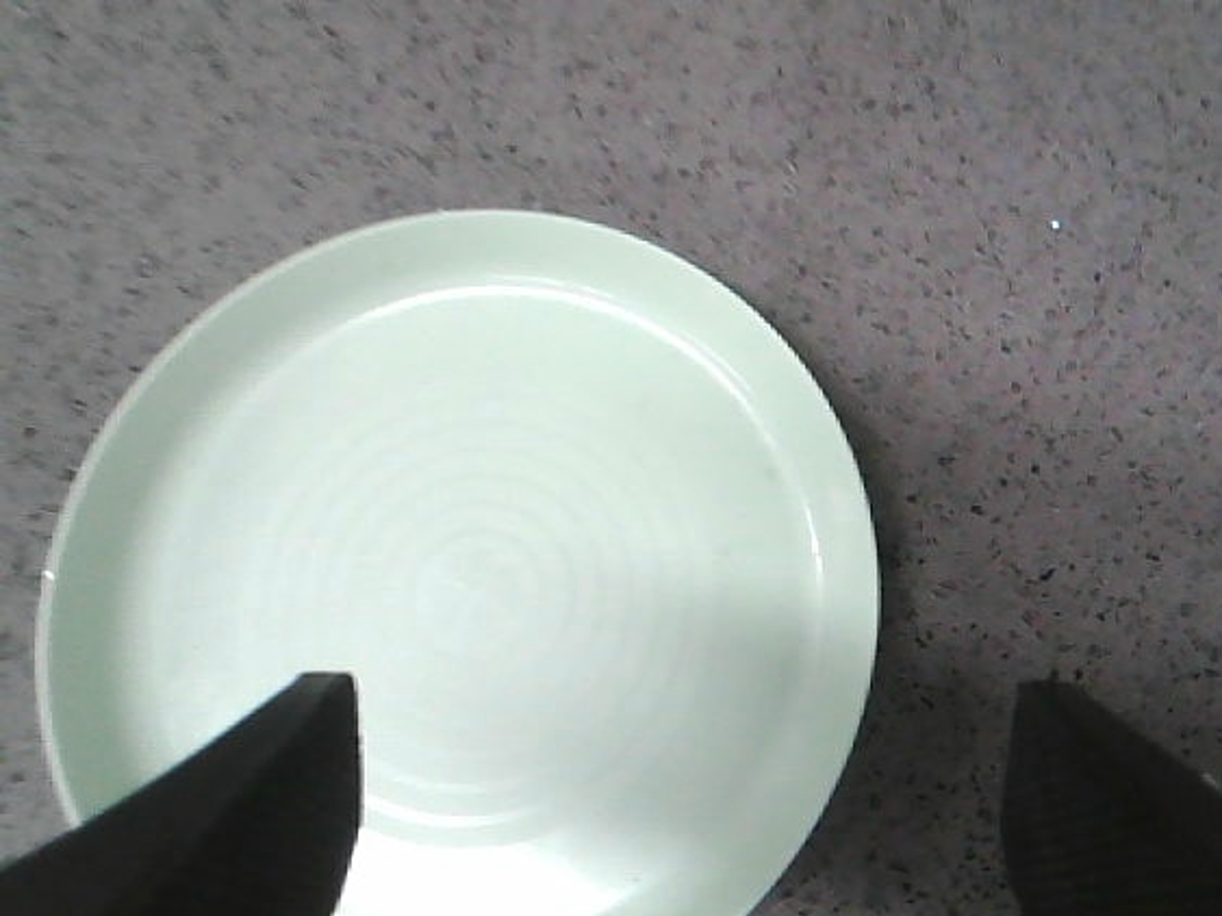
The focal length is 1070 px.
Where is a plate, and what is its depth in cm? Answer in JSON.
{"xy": [459, 611], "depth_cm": 26.3}
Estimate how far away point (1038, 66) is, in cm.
30.5
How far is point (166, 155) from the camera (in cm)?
28.9
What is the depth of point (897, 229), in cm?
29.0
